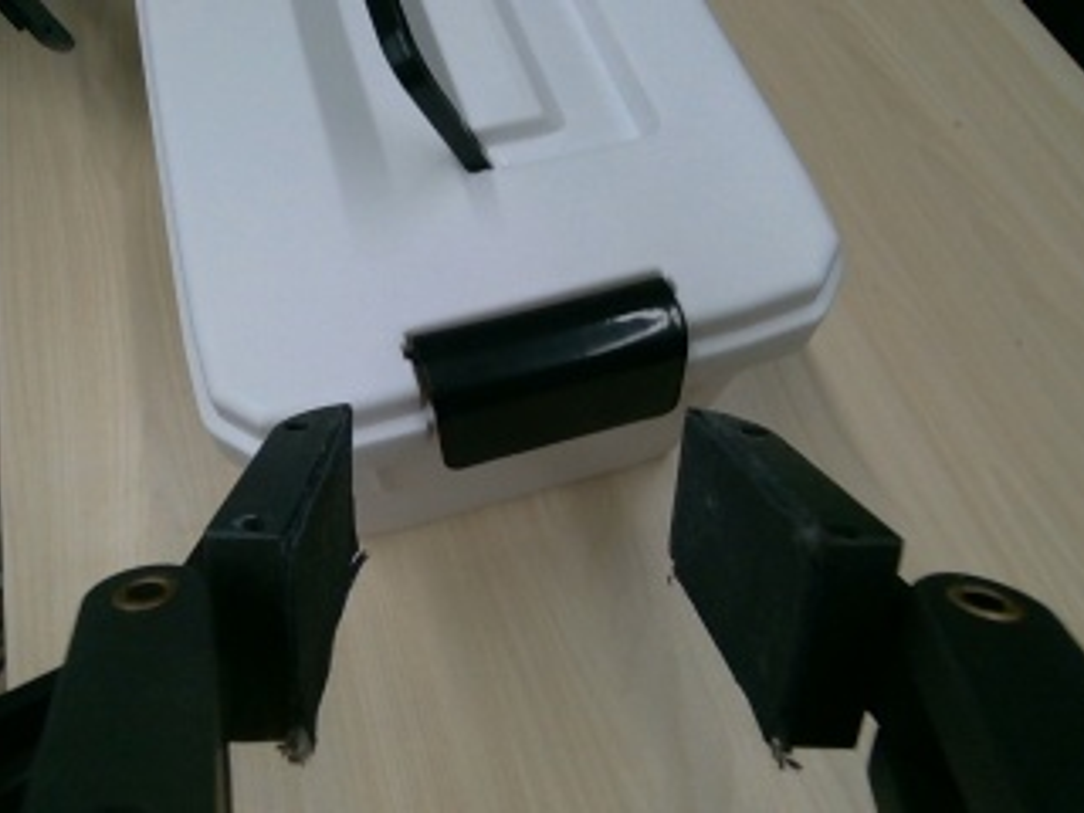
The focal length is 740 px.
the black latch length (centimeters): 6.7
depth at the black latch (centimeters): 18.5
